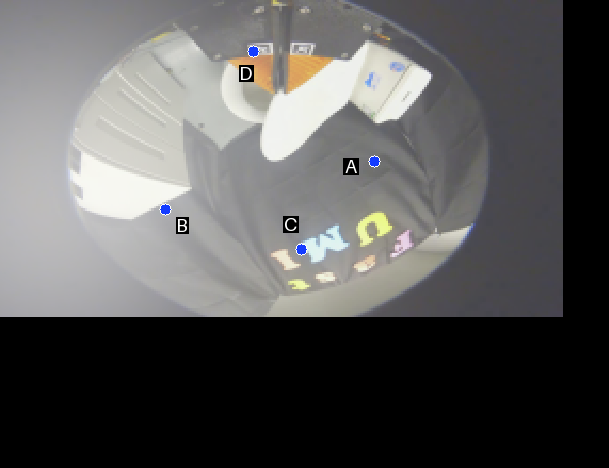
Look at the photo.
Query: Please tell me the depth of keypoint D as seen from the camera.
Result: About 6.3 cm
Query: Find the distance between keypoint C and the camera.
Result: About 91.1 cm
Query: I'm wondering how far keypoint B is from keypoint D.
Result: About 87.7 cm
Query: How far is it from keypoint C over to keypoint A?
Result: About 100.0 cm
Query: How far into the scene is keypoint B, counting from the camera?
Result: About 54.9 cm
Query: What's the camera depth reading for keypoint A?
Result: About 92.8 cm
